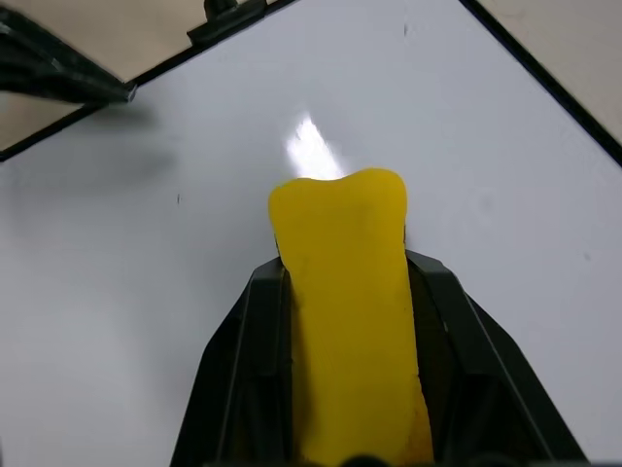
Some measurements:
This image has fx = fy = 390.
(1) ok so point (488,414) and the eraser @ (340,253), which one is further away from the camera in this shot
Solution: That's the eraser @ (340,253).
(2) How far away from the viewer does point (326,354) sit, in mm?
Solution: Approximately 79 mm.
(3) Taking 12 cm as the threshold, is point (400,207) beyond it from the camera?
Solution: No.
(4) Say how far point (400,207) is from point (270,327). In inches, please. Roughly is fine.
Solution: Somewhere around 2 in.
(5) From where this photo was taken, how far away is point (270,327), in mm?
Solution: That's 71 mm.
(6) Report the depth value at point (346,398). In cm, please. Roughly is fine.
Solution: 8 cm from the camera.
